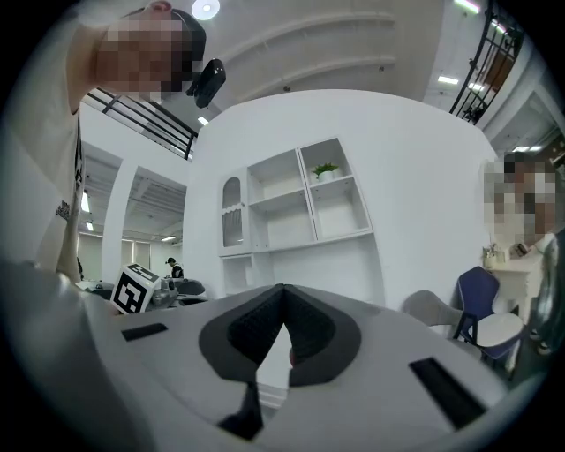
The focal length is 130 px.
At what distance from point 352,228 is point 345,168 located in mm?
384

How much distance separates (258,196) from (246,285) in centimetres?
69.5

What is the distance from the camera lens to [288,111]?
1257 mm

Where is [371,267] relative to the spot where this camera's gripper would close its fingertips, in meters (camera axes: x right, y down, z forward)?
(0.537, 0.222, 0.607)

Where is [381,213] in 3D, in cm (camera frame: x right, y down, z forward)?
(65.8, -6.2, 78.9)

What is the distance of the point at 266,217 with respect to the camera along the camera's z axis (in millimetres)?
1039

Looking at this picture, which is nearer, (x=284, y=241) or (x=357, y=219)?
(x=357, y=219)

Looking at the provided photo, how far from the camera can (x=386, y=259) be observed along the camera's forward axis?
733mm

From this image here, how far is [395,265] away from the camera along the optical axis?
0.703m

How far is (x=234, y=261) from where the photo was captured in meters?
1.026

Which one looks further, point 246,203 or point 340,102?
point 340,102

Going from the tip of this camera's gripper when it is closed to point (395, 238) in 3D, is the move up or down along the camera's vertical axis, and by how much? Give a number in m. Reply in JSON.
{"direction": "down", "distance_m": 0.056}

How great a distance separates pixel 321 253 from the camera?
33.47 inches

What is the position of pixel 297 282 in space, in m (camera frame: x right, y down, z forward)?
(0.085, 0.412, 0.871)

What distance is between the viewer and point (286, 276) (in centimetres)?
90.4

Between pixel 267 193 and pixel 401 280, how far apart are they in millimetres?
1179

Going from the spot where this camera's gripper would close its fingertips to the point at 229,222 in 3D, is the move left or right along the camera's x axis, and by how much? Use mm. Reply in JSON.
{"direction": "left", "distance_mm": 379}

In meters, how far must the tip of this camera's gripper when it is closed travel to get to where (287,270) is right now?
0.855

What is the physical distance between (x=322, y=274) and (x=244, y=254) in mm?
515

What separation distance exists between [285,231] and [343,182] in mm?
515

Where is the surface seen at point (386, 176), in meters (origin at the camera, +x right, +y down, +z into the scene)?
(0.735, -0.335, 0.804)

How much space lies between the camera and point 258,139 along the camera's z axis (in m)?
1.322

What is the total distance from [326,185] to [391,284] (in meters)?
0.770

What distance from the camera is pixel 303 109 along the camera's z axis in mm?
1188

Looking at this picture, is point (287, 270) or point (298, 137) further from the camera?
point (298, 137)
